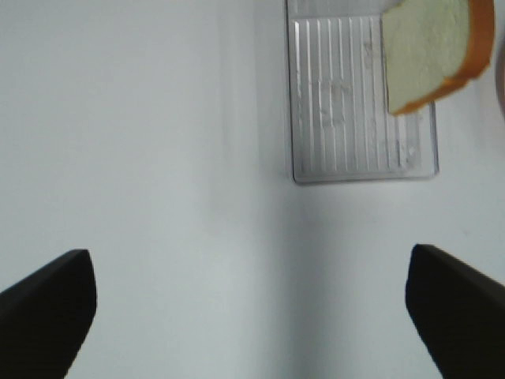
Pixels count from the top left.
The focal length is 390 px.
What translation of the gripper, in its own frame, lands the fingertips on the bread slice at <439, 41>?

14.7 cm right, 5.9 cm up and 21.3 cm forward from the fingertips.

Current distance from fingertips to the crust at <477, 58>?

Something like 24.9 cm.

